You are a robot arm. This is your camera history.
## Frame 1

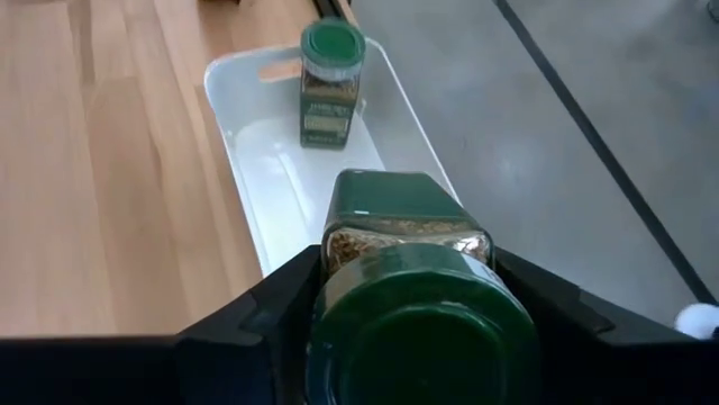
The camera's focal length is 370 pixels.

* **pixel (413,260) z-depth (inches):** 3
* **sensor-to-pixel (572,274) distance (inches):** 50
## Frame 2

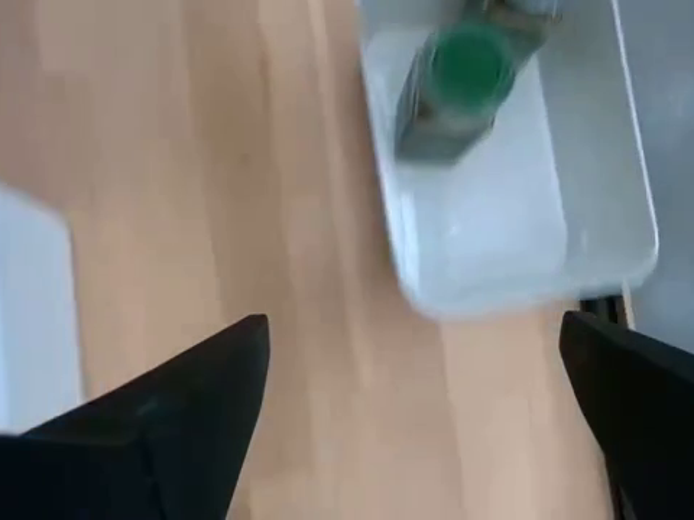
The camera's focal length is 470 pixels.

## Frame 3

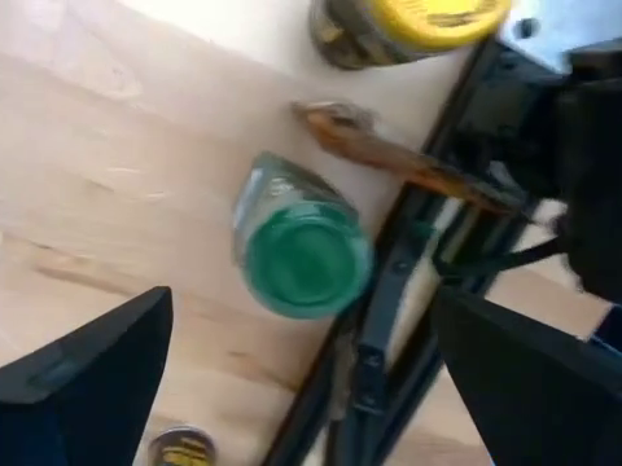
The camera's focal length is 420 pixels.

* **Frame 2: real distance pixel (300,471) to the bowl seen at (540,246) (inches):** 9
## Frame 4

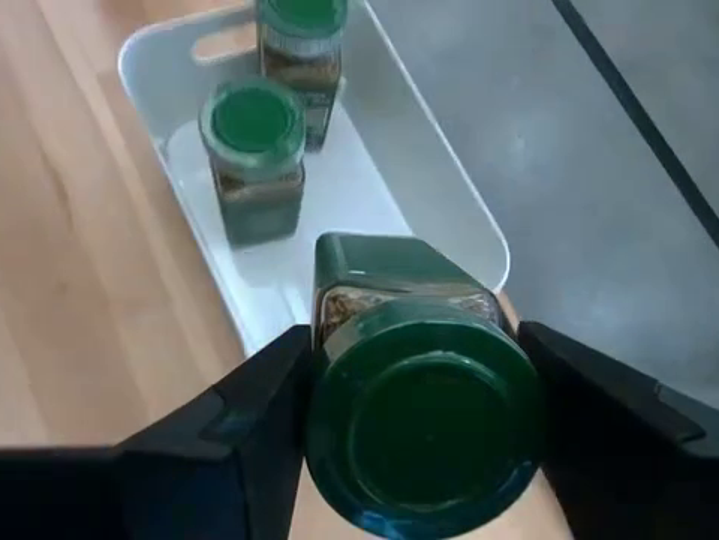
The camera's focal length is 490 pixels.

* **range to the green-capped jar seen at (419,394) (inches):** 3
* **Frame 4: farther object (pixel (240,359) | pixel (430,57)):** pixel (430,57)
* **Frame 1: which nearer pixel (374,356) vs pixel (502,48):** pixel (374,356)
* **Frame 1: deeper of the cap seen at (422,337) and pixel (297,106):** pixel (297,106)
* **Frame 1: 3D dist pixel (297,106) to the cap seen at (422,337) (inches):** 12
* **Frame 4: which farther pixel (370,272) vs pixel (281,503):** pixel (370,272)
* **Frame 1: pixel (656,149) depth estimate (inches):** 61
